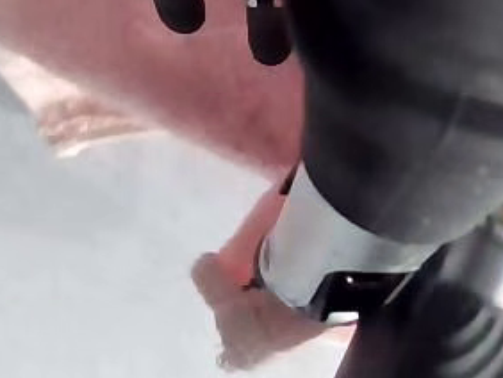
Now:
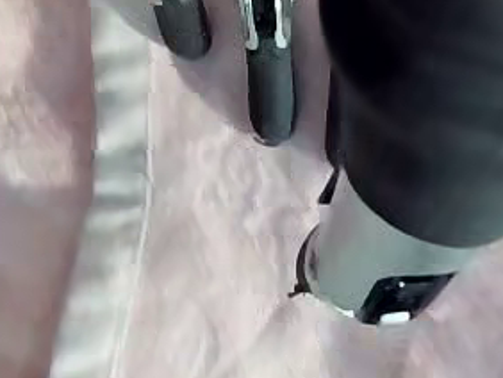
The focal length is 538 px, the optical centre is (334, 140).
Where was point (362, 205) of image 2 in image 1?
on the gripper
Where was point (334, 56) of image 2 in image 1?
on the gripper
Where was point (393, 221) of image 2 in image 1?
on the gripper
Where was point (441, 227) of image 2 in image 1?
on the gripper
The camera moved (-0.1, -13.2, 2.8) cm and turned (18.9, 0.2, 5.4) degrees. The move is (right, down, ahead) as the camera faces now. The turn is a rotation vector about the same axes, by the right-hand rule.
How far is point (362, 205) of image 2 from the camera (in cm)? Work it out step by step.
Same point in image 1: it moves with the camera, so can't triangulate
Depth by eye ≈ 8.3 cm
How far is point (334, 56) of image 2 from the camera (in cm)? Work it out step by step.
Same point in image 1: it moves with the camera, so can't triangulate
Depth by eye ≈ 6.8 cm
